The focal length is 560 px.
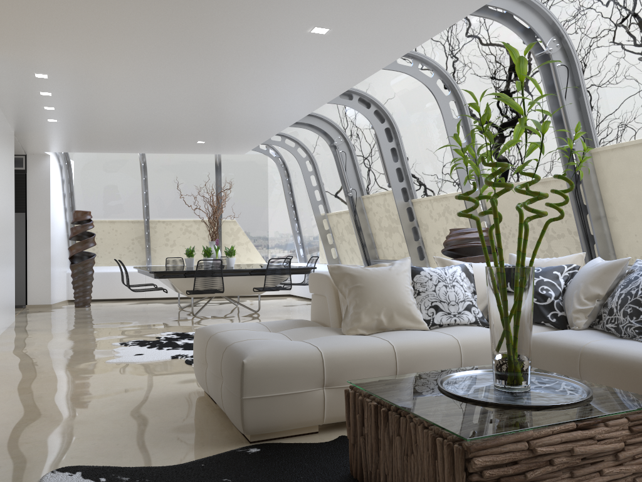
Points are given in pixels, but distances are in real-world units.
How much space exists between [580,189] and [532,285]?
11.6ft

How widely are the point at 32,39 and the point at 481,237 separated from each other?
174 inches

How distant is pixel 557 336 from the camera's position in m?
3.40

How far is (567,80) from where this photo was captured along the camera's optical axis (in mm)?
5003

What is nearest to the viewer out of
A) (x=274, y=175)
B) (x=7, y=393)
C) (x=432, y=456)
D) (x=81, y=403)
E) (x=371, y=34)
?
(x=432, y=456)

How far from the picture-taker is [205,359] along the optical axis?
3.73 m

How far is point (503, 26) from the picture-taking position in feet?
17.6

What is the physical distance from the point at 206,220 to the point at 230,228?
0.54m

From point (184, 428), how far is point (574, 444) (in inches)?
84.6

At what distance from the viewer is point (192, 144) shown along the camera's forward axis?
9.77 meters

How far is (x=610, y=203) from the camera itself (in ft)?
16.8

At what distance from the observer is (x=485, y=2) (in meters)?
4.26

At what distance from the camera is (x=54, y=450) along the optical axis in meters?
2.89

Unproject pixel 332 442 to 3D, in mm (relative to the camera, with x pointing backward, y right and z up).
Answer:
(-2925, 61, -1057)

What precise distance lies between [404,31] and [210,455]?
3.75m

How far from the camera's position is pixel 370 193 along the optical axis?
9227mm

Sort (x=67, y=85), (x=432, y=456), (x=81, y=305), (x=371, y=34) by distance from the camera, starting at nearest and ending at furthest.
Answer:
(x=432, y=456), (x=371, y=34), (x=67, y=85), (x=81, y=305)

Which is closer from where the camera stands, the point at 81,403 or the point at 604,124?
the point at 81,403

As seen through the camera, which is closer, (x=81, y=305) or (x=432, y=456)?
(x=432, y=456)

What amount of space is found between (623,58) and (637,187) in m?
1.11

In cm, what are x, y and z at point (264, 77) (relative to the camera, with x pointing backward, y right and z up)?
(-604, -62, 177)

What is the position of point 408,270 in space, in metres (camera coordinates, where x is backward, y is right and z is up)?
(-3.88, 0.61, -0.20)
